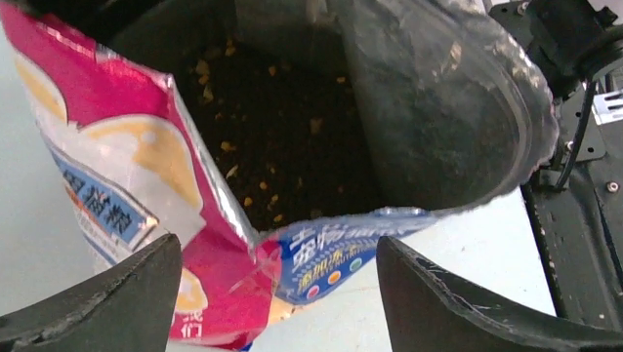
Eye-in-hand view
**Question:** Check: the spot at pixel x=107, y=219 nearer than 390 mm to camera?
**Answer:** Yep.

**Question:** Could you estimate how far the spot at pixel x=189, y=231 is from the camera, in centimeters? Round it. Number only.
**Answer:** 18

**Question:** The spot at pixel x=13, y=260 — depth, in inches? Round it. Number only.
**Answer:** 18

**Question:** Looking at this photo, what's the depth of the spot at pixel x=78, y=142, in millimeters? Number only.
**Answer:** 161

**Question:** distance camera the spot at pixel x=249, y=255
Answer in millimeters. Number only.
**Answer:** 177

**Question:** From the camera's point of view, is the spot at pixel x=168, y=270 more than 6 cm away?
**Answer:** Yep.

